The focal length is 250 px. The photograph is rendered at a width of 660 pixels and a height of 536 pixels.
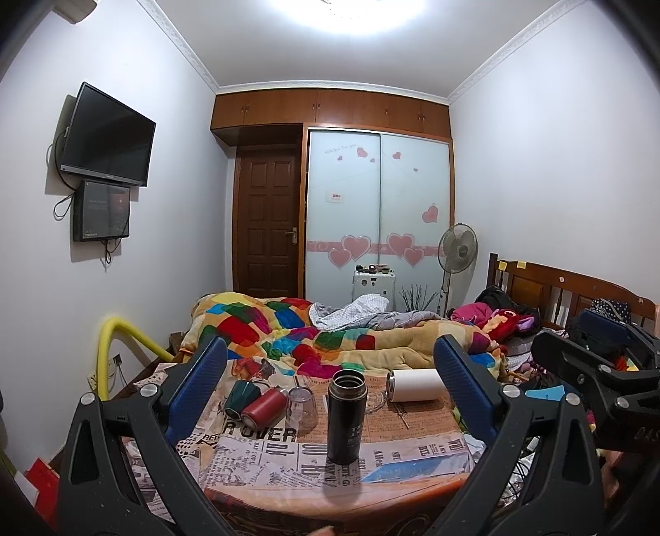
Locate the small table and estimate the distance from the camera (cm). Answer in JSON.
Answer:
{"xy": [411, 466], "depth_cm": 36.0}

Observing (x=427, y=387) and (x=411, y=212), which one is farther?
(x=411, y=212)

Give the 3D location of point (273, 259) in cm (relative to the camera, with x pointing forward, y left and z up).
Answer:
(306.7, 70.4, 8.2)

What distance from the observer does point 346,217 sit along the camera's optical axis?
2434mm

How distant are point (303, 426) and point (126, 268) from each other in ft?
4.695

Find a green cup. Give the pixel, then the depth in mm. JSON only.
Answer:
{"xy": [241, 393], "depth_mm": 508}

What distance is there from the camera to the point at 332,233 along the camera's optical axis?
2.452 m

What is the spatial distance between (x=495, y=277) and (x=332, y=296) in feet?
5.015

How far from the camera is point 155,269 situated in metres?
1.527

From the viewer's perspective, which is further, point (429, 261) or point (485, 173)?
point (429, 261)

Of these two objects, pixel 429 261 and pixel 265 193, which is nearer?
pixel 429 261

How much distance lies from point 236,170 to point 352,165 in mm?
1539

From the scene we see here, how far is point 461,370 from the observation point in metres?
0.088

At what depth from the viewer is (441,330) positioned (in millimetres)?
925

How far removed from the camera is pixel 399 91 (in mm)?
2189

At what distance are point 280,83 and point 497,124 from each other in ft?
6.990

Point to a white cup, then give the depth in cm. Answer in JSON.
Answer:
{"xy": [413, 384], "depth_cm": 53.8}

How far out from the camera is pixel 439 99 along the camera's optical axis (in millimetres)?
2207

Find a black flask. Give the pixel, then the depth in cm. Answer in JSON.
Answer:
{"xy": [347, 417], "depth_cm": 35.1}

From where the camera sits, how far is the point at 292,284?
122.05 inches

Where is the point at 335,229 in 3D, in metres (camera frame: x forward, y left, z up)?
(2.447, -0.045, 0.357)

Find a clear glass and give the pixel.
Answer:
(302, 409)

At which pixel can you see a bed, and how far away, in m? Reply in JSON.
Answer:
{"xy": [351, 338], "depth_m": 1.075}
